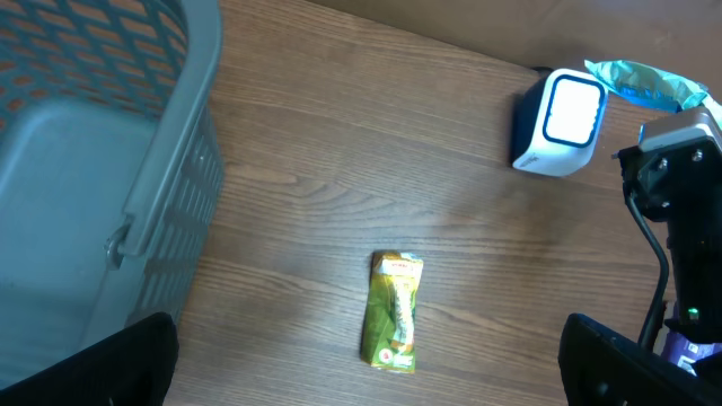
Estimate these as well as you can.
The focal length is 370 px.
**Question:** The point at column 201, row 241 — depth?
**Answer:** 39.5 centimeters

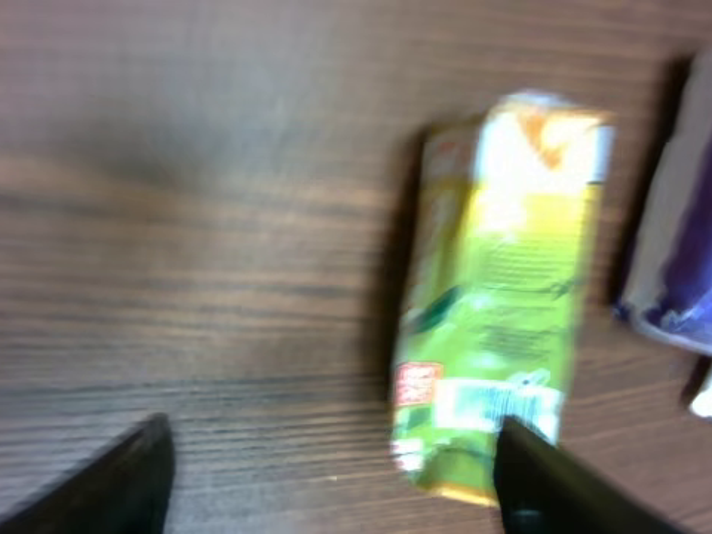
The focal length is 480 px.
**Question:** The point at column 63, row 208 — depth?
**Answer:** 14.3 centimeters

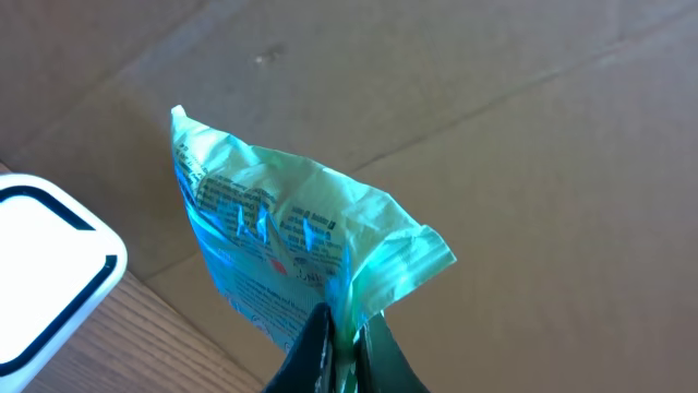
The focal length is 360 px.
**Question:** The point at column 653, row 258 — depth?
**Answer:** 28.6 centimeters

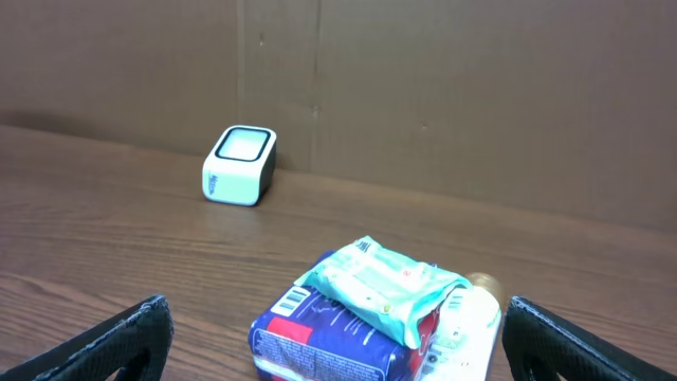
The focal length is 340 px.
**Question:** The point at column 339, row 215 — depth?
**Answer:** 51.8 centimeters

